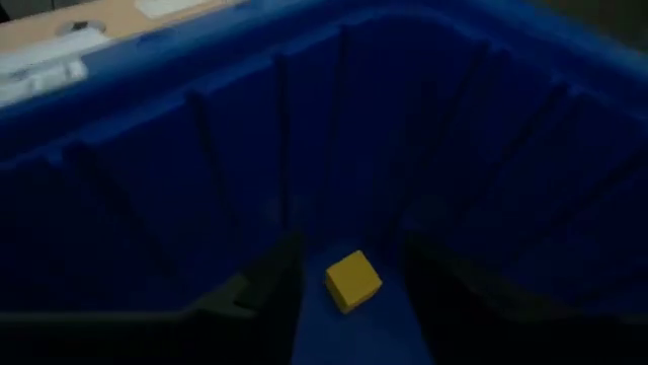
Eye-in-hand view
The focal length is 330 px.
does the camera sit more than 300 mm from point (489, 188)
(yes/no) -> no
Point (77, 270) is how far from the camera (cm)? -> 12.6 cm.
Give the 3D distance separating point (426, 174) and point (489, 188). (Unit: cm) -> I get 3.8 cm.
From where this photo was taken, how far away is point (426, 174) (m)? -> That's 0.202 m.
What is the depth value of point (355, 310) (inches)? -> It's about 9.7 in away.
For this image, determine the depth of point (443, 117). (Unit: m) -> It's about 0.173 m away.
